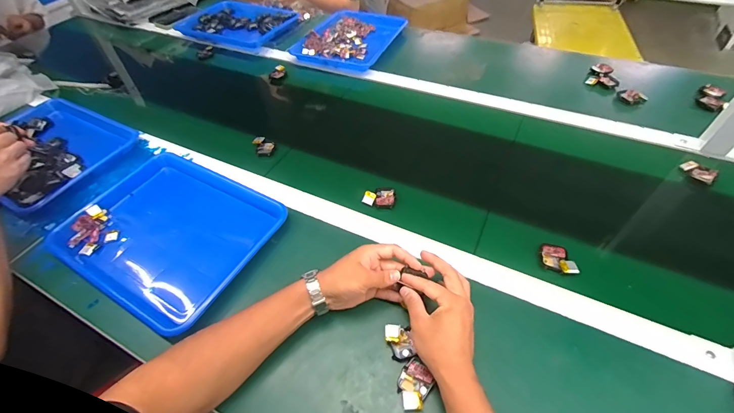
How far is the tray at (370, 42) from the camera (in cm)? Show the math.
Endpoints: (287, 50), (407, 22)
Actual span ~ 36.2 cm
Apparent span = sqrt((407 - 287)**2 + (50 - 22)**2) = 123 px
Focal length ~ 340 px
Depth = focal length * actual span / apparent span = 340 * 36.2 / 123 = 100.1 cm
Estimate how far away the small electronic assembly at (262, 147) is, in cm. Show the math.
Endpoints: (252, 144), (275, 144)
Actual span ~ 4.8 cm
Apparent span = 275 - 252 = 23 px
Depth = focal length * actual span / apparent span = 340 * 4.8 / 23 = 71.0 cm
